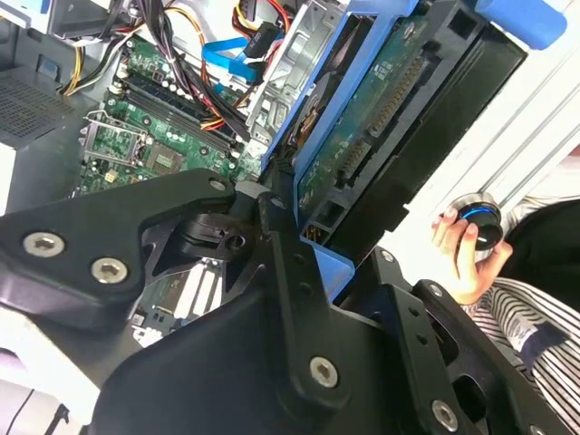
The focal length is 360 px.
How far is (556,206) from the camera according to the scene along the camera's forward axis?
0.695 meters

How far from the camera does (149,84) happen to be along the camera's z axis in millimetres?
397

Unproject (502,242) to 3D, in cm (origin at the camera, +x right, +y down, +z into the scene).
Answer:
(28.5, 3.5, 47.5)

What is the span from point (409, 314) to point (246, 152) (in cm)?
38.1

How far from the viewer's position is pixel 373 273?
11.1 centimetres

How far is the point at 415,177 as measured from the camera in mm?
108

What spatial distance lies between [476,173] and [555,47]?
159 mm

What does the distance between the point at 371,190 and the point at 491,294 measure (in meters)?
0.804

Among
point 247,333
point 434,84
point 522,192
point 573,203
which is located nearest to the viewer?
point 247,333

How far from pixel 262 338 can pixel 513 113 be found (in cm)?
47.6

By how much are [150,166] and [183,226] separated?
0.393m

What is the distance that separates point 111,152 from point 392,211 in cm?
42.9

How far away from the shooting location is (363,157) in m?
0.109

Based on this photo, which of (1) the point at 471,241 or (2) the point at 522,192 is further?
(2) the point at 522,192

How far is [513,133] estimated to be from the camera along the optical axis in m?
0.443

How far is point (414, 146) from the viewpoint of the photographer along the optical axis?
4.10 inches

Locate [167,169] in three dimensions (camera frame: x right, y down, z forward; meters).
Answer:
(-0.155, -0.059, 0.461)

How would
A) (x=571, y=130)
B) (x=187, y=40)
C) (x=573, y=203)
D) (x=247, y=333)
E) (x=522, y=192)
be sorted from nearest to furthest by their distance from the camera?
(x=247, y=333) < (x=187, y=40) < (x=571, y=130) < (x=522, y=192) < (x=573, y=203)

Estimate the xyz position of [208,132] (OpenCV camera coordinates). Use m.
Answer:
(-0.094, -0.098, 0.426)

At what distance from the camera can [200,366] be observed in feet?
0.201

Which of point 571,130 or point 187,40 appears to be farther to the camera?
point 571,130

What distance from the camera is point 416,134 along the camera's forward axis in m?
0.103

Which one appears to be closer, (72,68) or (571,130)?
(72,68)
